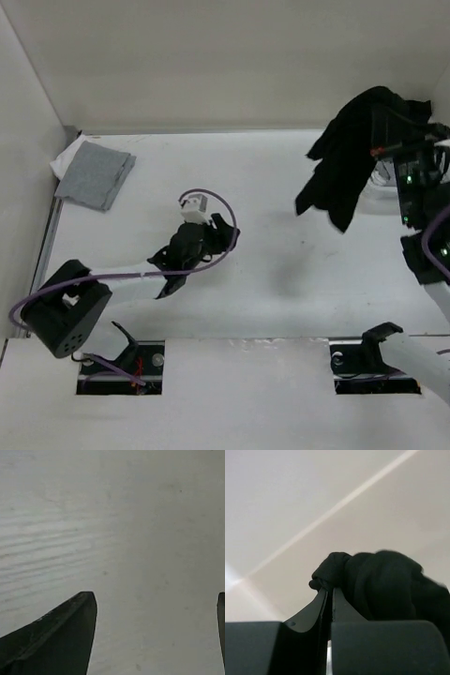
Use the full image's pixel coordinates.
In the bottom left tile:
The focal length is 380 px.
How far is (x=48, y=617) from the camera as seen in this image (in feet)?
0.389

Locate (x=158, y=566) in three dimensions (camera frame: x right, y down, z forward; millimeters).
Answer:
(31, 3, 254)

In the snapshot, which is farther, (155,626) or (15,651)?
(155,626)

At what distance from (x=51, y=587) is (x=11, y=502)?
52 millimetres

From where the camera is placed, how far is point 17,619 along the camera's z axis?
0.688ft

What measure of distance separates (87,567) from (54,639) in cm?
12.8

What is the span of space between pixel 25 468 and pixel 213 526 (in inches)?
5.51

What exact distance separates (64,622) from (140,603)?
0.133 metres

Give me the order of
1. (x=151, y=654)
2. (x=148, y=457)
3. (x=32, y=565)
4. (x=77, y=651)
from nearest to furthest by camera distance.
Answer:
(x=77, y=651), (x=32, y=565), (x=151, y=654), (x=148, y=457)

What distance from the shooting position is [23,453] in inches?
9.06

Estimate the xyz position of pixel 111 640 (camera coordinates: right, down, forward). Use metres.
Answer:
(0.000, 0.046, 0.229)

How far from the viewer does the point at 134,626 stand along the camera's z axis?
0.238 meters

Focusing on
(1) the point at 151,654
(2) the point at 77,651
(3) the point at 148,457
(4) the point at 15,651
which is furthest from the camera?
(3) the point at 148,457

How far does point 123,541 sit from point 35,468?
0.068 m

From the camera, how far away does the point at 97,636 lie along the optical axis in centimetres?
22.6

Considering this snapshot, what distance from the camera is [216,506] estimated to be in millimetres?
289

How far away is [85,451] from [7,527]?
0.072 meters

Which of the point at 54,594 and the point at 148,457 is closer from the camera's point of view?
the point at 54,594

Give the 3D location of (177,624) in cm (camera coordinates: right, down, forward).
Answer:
(4.3, 4.1, 25.1)

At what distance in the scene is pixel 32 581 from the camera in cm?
21.7

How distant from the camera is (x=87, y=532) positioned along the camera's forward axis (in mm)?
237

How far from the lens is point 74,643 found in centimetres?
12.5
